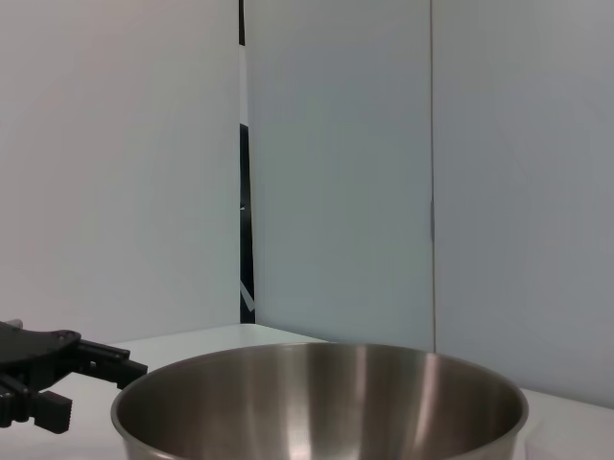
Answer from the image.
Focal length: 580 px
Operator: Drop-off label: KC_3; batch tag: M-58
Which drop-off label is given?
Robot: The drop-off label is KC_3.
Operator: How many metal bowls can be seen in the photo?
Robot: Just one.
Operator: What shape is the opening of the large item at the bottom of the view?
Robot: Round.
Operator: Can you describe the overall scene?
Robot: A shiny metal bowl sits on a white surface in front of plain, pale panels. A black mechanical part, probably the gripper, reaches in from the left edge. A narrow dark gap separates two of the panels behind.
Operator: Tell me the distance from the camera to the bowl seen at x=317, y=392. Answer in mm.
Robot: Approx. 402 mm
